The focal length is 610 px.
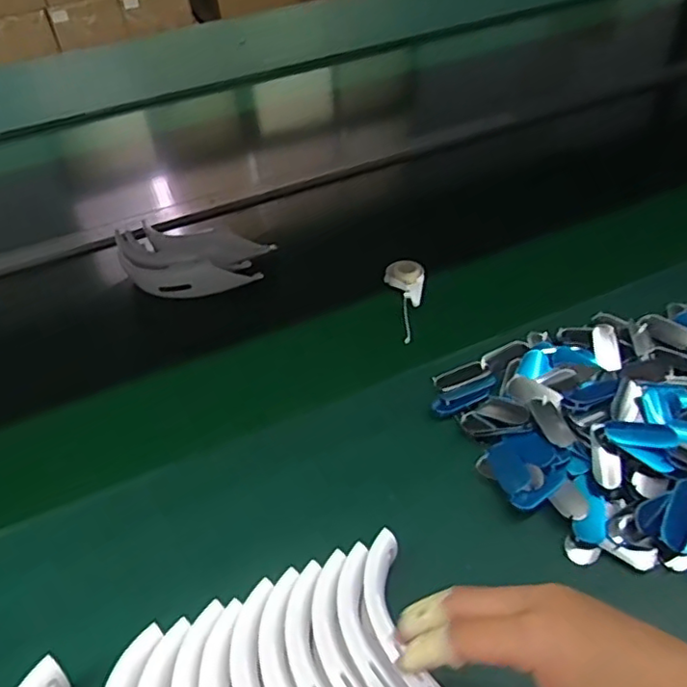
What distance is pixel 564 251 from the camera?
1297 millimetres

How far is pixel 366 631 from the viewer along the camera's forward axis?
0.40 metres

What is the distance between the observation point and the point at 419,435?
0.56 metres

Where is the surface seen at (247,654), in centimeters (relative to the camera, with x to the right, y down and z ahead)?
(-6.2, 20.0, 39.8)

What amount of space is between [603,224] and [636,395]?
0.68 meters

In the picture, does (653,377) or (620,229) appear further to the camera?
(620,229)

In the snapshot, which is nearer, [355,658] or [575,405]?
[355,658]

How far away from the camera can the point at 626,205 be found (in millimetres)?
1035

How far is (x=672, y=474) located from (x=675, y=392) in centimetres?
10.3

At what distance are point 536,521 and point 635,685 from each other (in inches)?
8.53

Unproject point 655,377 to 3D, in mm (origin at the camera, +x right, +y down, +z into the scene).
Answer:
(292, 31, 569)

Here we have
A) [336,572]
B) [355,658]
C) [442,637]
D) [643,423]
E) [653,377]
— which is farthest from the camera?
[653,377]

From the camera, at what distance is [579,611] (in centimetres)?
28.5

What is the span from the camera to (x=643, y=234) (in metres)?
1.05

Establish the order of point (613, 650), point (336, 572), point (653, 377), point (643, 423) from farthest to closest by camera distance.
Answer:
point (653, 377), point (643, 423), point (336, 572), point (613, 650)

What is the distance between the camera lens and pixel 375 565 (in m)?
0.44

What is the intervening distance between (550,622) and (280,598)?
0.20 metres

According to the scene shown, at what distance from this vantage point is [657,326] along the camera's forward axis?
2.005 feet

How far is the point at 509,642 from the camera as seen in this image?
0.28m

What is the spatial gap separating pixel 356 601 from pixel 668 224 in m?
0.84

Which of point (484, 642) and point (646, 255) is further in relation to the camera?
point (646, 255)

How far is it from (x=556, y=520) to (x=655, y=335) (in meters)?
0.24

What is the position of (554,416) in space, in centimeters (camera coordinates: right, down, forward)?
(18.7, 6.5, 54.0)
